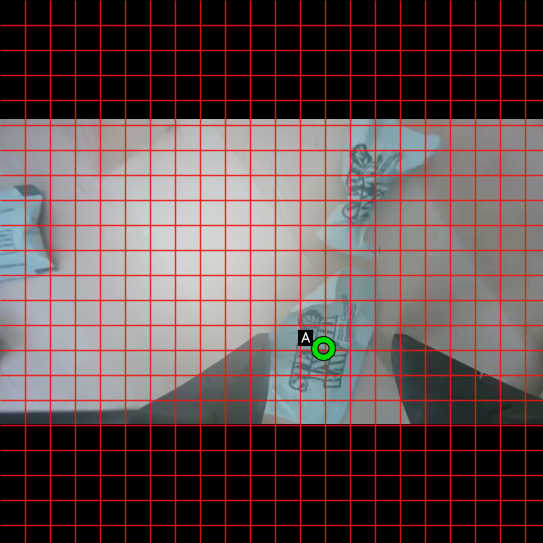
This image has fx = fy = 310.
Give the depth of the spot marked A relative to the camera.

10.7 cm

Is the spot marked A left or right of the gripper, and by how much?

0.4 cm to the left

